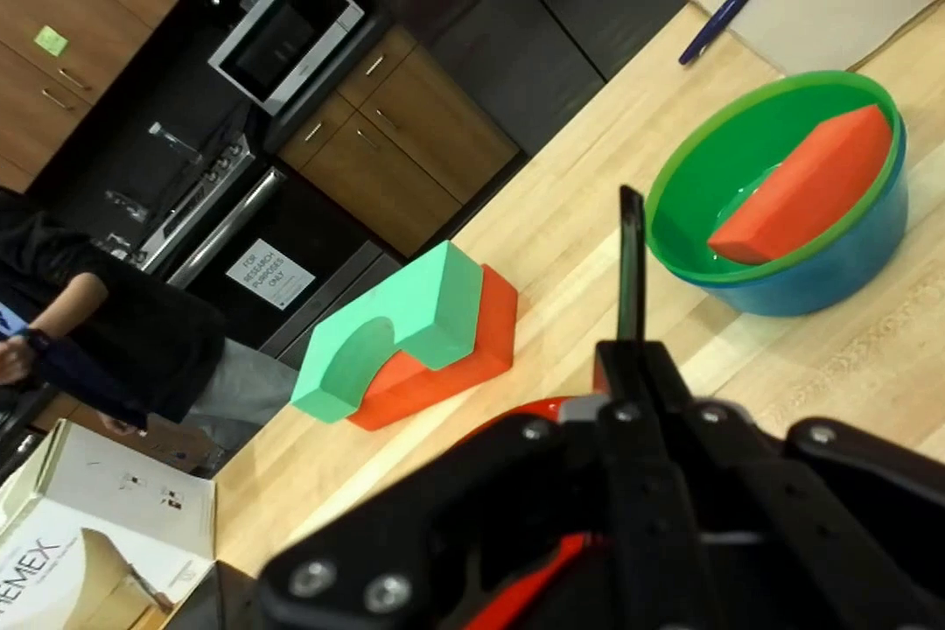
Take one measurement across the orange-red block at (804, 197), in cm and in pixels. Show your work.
Real span ≈ 8.2 cm
Endpoints: (742, 262), (883, 116)
Span in the image = sqrt((883 - 742)^2 + (262 - 116)^2) = 203 px
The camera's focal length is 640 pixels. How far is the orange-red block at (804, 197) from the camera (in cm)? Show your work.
Distance from the camera = focal length * real span / span in the image = 640 * 8.2 / 203 = 25.9 cm
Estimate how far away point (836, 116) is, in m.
0.291
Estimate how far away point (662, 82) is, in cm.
51.1
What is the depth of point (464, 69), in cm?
232.0
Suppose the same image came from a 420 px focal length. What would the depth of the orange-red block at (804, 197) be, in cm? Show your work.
Distance from the camera = focal length * real span / span in the image = 420 * 8.2 / 203 = 17.0 cm
